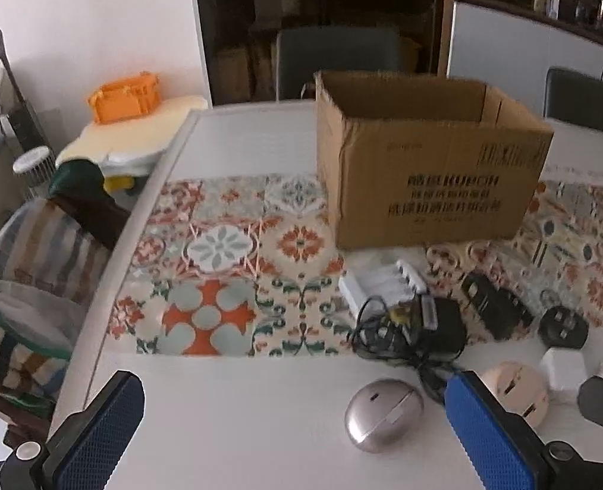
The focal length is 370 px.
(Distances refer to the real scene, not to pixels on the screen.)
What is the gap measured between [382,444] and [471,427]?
16.4 cm

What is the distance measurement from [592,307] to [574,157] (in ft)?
1.43

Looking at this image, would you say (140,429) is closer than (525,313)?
Yes

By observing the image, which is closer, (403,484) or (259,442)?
(403,484)

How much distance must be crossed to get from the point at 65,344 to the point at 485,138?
0.49 metres

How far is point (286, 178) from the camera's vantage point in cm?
51.2

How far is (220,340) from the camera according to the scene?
12.48 inches

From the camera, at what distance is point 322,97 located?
1.171 ft

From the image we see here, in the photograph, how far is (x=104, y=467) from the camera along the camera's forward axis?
0.231 ft

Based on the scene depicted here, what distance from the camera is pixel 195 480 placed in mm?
222

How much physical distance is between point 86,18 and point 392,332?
1827 mm

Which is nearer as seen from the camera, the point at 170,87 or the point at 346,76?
the point at 346,76

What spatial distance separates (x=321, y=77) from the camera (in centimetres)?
38.4

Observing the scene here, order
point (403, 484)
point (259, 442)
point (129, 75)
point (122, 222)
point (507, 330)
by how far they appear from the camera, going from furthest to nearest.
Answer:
point (129, 75)
point (122, 222)
point (507, 330)
point (259, 442)
point (403, 484)

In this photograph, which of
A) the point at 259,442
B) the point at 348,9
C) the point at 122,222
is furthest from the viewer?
the point at 348,9

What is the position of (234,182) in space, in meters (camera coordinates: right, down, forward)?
(-0.095, -0.089, 0.508)

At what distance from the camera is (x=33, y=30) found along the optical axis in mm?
1213

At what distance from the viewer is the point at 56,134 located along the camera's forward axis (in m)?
1.61

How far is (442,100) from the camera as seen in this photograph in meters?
0.42

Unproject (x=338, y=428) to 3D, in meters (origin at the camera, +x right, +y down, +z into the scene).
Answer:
(0.029, 0.140, 0.254)

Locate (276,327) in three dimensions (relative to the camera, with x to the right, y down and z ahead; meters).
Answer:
(-0.023, 0.075, 0.326)

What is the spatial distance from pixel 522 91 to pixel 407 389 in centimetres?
130.5

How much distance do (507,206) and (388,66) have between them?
0.77m
